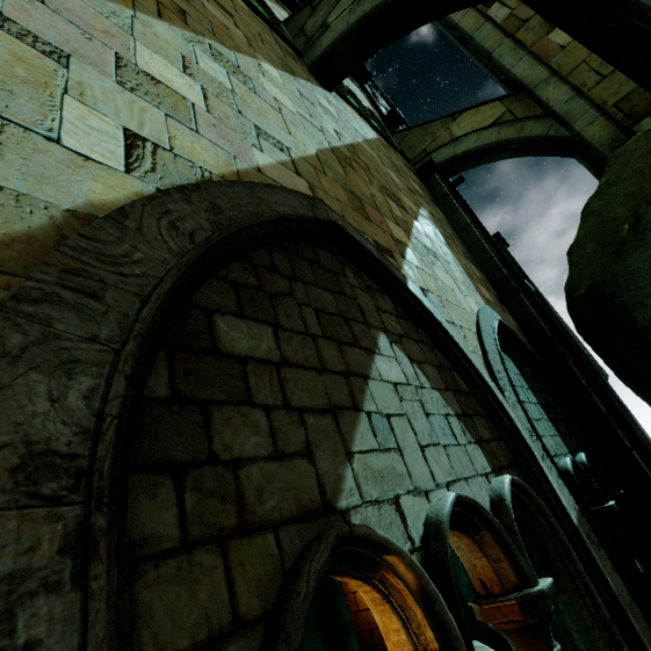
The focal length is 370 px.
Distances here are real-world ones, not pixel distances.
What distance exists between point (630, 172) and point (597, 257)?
5.42 ft

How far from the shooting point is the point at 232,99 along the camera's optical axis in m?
3.24

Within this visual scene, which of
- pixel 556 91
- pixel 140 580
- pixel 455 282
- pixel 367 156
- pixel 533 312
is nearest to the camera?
pixel 140 580

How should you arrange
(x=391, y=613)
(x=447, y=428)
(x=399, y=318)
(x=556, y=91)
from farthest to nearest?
1. (x=556, y=91)
2. (x=399, y=318)
3. (x=447, y=428)
4. (x=391, y=613)

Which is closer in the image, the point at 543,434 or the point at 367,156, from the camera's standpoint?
the point at 543,434

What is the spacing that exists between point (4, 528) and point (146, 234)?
1.07 meters

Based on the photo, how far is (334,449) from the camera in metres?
1.76

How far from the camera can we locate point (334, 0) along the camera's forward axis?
6.84 m

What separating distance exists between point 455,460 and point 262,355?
164cm

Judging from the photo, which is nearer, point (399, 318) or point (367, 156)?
point (399, 318)

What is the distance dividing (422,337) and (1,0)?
3.46 metres

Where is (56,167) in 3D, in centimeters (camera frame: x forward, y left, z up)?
(141, 106, 62)

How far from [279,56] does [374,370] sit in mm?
5713

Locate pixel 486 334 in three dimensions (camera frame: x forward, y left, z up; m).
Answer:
(4.88, -2.08, -0.12)

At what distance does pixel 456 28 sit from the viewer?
10257mm

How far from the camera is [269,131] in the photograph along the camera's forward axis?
136 inches

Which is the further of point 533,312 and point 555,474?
point 533,312

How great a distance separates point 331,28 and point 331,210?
18.4 ft

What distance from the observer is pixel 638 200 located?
6.12m

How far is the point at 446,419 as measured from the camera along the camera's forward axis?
9.35ft

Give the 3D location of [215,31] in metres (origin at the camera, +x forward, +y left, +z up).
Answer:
(4.02, 1.22, 3.23)

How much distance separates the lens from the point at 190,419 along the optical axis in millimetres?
1298

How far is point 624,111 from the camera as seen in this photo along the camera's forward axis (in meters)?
7.30
